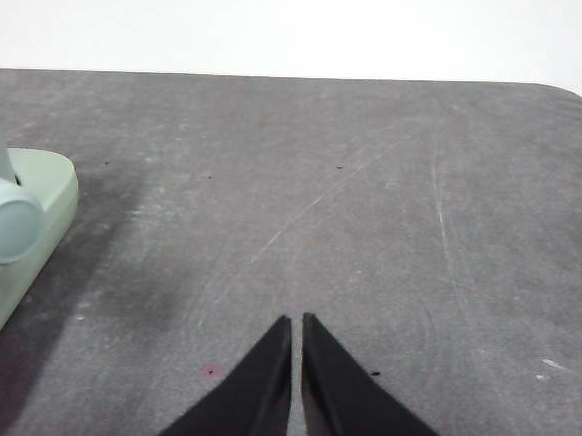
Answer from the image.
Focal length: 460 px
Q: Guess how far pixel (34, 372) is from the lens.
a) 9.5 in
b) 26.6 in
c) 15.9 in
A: a)
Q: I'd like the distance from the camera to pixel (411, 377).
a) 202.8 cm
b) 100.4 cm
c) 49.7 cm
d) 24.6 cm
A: d)
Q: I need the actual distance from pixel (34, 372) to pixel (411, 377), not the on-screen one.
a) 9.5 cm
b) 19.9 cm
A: b)
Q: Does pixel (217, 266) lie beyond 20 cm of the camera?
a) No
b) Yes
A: b)
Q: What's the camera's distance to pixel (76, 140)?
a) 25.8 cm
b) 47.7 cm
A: b)
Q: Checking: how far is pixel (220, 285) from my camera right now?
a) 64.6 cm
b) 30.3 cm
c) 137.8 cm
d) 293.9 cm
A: b)
